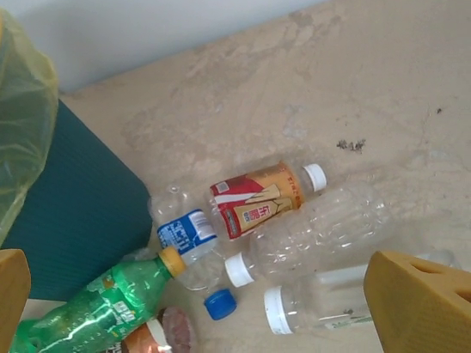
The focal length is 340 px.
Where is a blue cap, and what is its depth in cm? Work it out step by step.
Pixel: (219, 305)
Edge pixels: (208, 310), (233, 298)
Span in pixels = √((233 - 208)² + (310 - 298)²) = 28 px
Actual span ≈ 2.9 cm
Distance = focal length × actual span / span in pixels = 340 × 2.9 / 28 = 35.2 cm
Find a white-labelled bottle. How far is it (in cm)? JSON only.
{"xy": [327, 301], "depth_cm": 27.9}
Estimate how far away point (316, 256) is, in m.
0.310
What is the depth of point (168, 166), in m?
0.502
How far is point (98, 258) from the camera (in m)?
0.362
